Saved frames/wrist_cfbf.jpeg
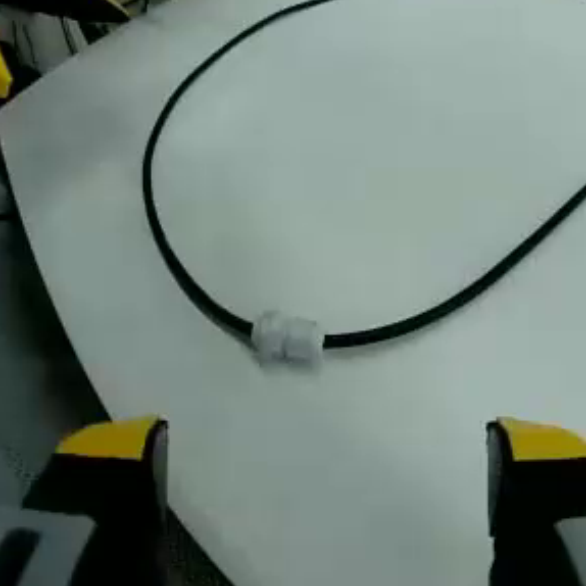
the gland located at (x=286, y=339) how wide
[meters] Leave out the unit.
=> 0.033
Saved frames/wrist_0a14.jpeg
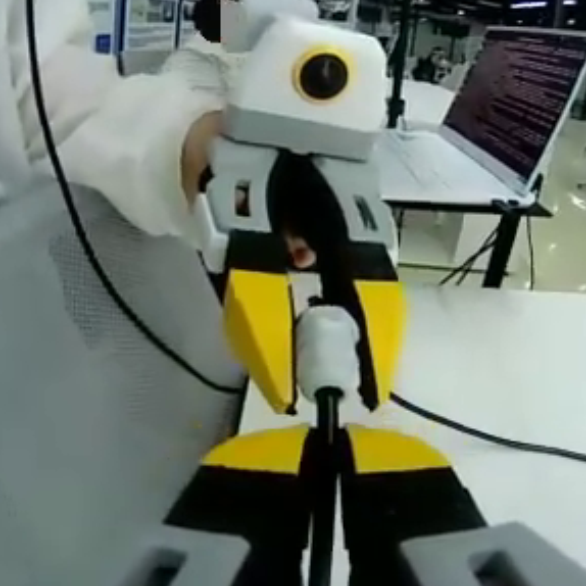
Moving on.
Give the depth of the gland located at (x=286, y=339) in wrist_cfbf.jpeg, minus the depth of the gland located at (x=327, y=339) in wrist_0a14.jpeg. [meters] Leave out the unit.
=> 0.065
